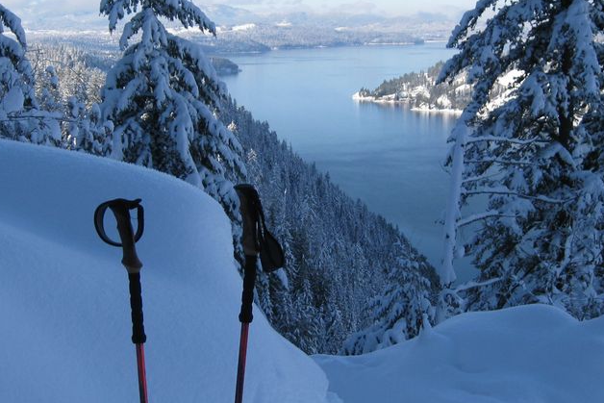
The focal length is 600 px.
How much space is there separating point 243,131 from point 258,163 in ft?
40.5

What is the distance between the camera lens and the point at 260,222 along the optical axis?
9.37ft

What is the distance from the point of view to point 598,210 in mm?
7468

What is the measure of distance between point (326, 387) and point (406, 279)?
192 inches

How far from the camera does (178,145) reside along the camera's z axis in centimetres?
1161

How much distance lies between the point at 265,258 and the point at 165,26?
10.5 metres

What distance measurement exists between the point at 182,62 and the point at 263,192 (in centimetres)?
3366

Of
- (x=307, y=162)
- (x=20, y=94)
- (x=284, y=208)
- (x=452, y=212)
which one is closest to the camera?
(x=452, y=212)

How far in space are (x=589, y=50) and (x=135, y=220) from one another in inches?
230

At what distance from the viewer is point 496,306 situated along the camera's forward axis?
880 cm

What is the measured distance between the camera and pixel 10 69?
12.3 m

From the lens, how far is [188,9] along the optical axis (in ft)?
39.4

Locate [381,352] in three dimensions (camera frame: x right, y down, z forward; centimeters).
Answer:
(85, 158, 655)

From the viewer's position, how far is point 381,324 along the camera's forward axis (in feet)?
33.1

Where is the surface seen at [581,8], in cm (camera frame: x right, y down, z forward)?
(366, -252, 737)

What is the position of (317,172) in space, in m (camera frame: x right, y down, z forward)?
(1.83, -3.24, 67.10)

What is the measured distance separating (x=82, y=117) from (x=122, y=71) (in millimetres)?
1424

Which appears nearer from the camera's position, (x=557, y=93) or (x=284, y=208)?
(x=557, y=93)

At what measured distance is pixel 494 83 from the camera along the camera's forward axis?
8.70 meters

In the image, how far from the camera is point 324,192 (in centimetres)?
5617

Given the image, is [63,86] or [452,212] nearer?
[452,212]

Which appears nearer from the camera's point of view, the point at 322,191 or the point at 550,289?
the point at 550,289

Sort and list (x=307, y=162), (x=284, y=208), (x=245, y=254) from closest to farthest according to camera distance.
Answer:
(x=245, y=254) < (x=284, y=208) < (x=307, y=162)
